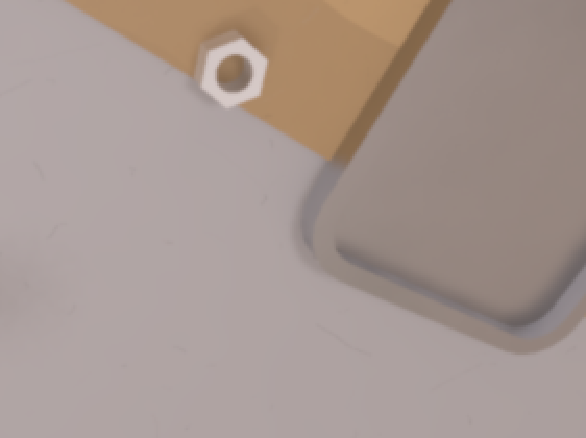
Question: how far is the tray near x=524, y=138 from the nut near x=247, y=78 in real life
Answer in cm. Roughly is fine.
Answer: 11 centimetres.

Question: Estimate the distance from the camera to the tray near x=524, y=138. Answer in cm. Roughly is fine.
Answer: 34 centimetres.

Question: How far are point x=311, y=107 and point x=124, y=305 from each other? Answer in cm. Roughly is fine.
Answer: 10 centimetres.

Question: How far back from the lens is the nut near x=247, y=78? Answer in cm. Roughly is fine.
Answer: 29 centimetres.

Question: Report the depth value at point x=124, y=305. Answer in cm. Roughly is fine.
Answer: 32 centimetres.

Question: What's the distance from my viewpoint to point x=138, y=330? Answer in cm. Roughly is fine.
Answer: 33 centimetres.

